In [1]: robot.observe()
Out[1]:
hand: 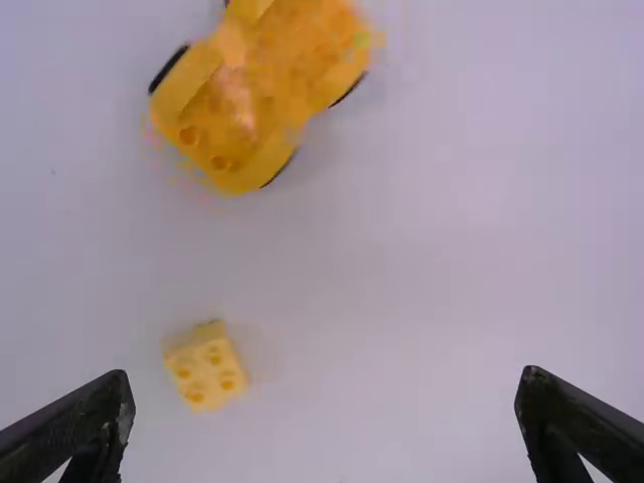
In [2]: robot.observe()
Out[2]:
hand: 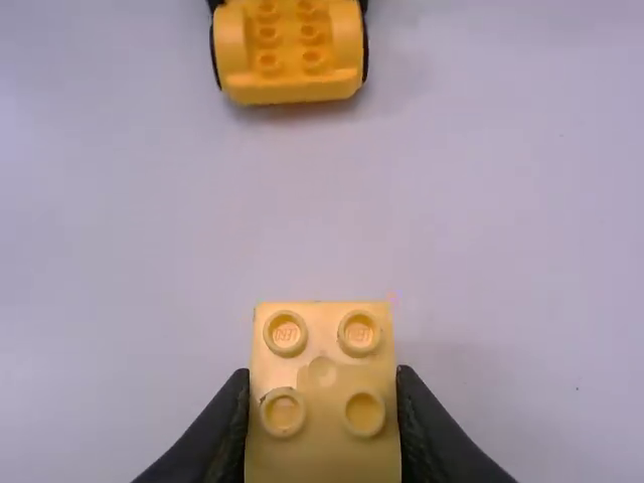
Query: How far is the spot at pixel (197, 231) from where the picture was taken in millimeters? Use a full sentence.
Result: From the look of it, the spot at pixel (197, 231) is 139 millimeters from the camera.
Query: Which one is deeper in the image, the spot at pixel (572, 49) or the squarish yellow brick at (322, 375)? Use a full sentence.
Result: Seen from the camera, of the squarish yellow brick at (322, 375) and the spot at pixel (572, 49) the further one is the spot at pixel (572, 49).
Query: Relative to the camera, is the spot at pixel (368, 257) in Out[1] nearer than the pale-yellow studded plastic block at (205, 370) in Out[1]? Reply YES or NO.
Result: NO
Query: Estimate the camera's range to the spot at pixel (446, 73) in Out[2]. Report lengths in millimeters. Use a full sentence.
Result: The camera is separated from the spot at pixel (446, 73) in Out[2] by 172 millimeters.
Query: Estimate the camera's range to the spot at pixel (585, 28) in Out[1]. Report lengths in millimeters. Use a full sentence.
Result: Relative to the camera, the spot at pixel (585, 28) in Out[1] sits at a depth of 225 millimeters.
